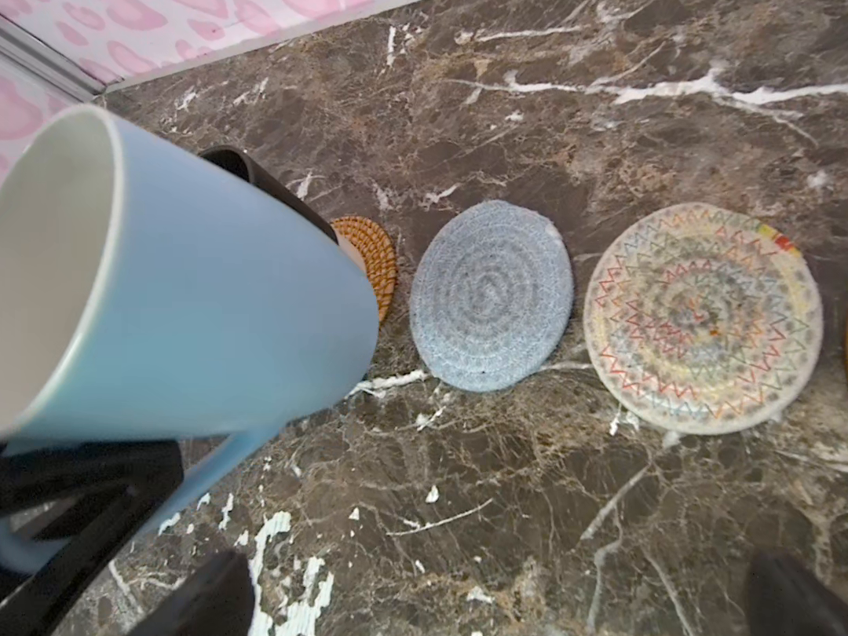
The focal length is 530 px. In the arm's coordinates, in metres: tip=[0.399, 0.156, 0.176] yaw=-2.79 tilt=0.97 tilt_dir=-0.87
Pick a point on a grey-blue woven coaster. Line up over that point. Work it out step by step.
Grey-blue woven coaster: pixel (491, 290)
Where the gripper would land: (659, 549)
Error right in the image: about -0.076 m
Error up in the image: about 0.125 m
Image right, in the arm's axes = (cos(yaw), sin(yaw)) = (cos(-2.79), sin(-2.79)) = (-0.939, -0.344)
Image up, in the arm's axes = (-sin(yaw), cos(yaw)) = (0.344, -0.939)
Move = error right * image right + error up * image up = -0.076 * (-0.939, -0.344) + 0.125 * (0.344, -0.939) = (0.114, -0.091) m
New position = tip + move = (0.399, 0.156) + (0.114, -0.091) = (0.513, 0.065) m
Distance to move = sqrt(0.114^2 + (-0.091)^2) = 0.146 m
Lined up to begin with (within 0.02 m)? 0.146 >= 0.02, so no
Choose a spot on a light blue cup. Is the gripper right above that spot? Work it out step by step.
Light blue cup: pixel (161, 310)
Where the gripper would land: (659, 549)
Error right in the image: about -0.076 m
Error up in the image: about 0.052 m
Image right, in the arm's axes = (cos(yaw), sin(yaw)) = (cos(-2.79), sin(-2.79)) = (-0.939, -0.344)
Image up, in the arm's axes = (-sin(yaw), cos(yaw)) = (0.344, -0.939)
Move = error right * image right + error up * image up = -0.076 * (-0.939, -0.344) + 0.052 * (0.344, -0.939) = (0.089, -0.023) m
New position = tip + move = (0.399, 0.156) + (0.089, -0.023) = (0.488, 0.133) m
Distance to move = sqrt(0.089^2 + (-0.023)^2) = 0.092 m
Lined up (within 0.02 m)? 0.092 >= 0.02, so no
